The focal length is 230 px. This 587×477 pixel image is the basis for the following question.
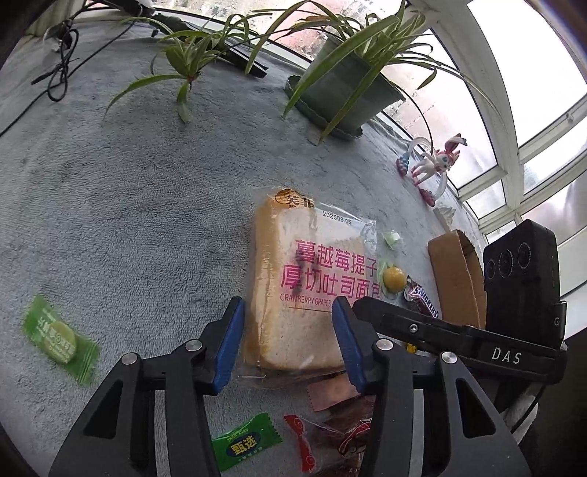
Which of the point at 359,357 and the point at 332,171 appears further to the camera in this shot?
the point at 332,171

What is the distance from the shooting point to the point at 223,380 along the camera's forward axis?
0.07 m

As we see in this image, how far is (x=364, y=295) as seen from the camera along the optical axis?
13.7 cm

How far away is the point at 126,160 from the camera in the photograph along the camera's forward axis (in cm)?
11.9

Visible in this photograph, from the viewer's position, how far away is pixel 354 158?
1.002 ft

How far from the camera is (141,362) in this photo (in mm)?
61

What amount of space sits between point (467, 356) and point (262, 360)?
9.9 centimetres

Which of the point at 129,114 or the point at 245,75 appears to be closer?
the point at 129,114

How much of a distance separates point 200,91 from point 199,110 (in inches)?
1.49

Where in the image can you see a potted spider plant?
(349, 92)

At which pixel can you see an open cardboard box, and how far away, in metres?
(455,279), 0.273 metres

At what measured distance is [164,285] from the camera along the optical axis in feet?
0.36

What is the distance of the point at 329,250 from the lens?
5.37 inches

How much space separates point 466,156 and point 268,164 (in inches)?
37.33

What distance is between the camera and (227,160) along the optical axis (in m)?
0.17

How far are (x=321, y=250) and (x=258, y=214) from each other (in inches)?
1.77

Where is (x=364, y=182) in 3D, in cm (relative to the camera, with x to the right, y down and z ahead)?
(10.3, -8.3, 28.8)

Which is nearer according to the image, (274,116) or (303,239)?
(303,239)

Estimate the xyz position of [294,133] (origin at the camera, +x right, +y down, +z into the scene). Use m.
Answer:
(0.006, -0.129, 0.242)
